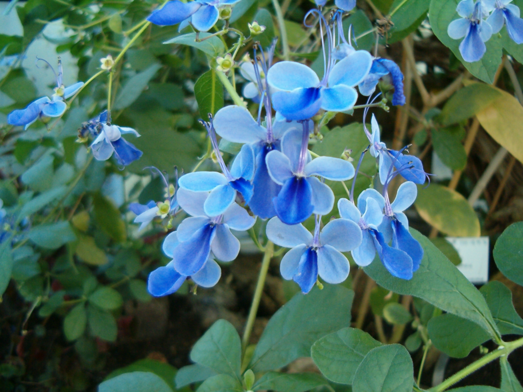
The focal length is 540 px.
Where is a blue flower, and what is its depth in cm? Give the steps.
Position in the image: (303, 178)
Endpoints: (304, 123), (308, 217)
Span in the image = √((308 − 304)² + (217 − 123)²) = 94 px
Actual span ≈ 3.7 cm
Depth = focal length × actual span / span in the image = 540 × 3.7 / 94 = 21.3 cm
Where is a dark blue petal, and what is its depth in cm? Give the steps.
Position in the image: (263, 187)
Endpoints: (263, 145), (263, 218)
Span in the image = 218 − 145 = 73 px
Actual span ≈ 2.9 cm
Depth = focal length × actual span / span in the image = 540 × 2.9 / 73 = 21.5 cm
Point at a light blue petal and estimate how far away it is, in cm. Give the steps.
Position in the image: (238, 125)
Endpoints: (215, 115), (266, 137)
Span in the image = √((266 − 215)² + (137 − 115)²) = 56 px
Actual span ≈ 2.2 cm
Depth = focal length × actual span / span in the image = 540 × 2.2 / 56 = 21.2 cm
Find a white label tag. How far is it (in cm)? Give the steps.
Position in the image: (473, 257)
Endpoints: (464, 237), (482, 283)
Span in the image = √((482 − 464)² + (283 − 237)²) = 49 px
Actual span ≈ 4.3 cm
Depth = focal length × actual span / span in the image = 540 × 4.3 / 49 = 47.4 cm
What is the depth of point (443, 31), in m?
0.297
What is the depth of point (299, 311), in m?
0.319
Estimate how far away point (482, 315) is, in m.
0.281
